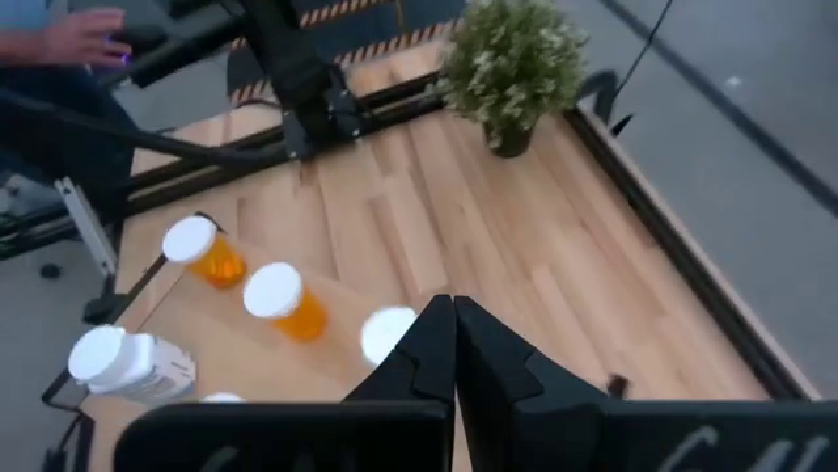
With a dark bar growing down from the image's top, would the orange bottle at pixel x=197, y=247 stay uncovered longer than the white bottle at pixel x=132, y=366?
No

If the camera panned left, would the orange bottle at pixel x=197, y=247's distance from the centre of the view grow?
No

